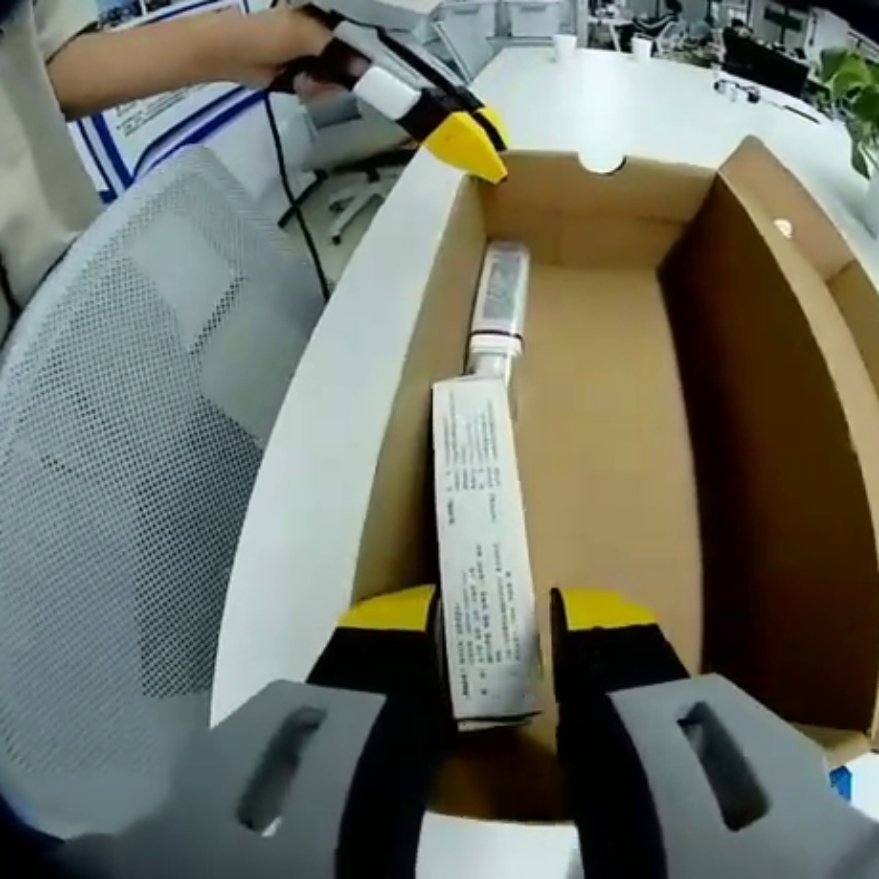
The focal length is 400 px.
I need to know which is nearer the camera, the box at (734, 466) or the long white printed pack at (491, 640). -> Between the box at (734, 466) and the long white printed pack at (491, 640), the one that comes first in depth is the long white printed pack.
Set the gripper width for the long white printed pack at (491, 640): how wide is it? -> The long white printed pack at (491, 640) has a width of 2.6 cm.
